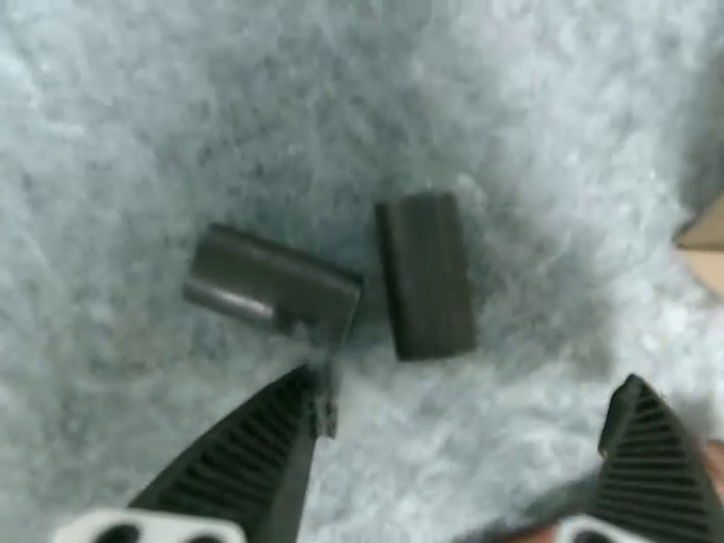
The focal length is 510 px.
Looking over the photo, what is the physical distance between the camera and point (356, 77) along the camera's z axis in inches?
4.35

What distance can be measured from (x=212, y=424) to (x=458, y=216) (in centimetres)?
7.1

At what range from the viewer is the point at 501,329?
11.7 cm

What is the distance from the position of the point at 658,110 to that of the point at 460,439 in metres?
0.09

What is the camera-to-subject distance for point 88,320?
108 millimetres

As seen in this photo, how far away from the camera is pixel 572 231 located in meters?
0.12

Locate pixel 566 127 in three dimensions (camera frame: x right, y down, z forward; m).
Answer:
(0.043, -0.033, 0.116)

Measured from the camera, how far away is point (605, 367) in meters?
0.12

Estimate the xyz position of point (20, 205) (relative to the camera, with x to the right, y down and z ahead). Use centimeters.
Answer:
(-7.3, -1.4, 10.5)

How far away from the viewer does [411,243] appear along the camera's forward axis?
0.10 metres

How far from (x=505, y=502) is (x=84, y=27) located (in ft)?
0.45

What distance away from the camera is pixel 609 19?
0.12 metres

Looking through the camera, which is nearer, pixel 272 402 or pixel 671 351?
pixel 272 402

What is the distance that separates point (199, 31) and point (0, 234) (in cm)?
5.9

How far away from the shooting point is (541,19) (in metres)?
0.11

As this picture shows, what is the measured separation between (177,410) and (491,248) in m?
0.08

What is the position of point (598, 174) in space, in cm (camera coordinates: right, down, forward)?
(5.1, -2.2, 11.7)

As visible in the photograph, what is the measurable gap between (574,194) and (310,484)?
89 mm

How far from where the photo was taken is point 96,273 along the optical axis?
10.8 cm
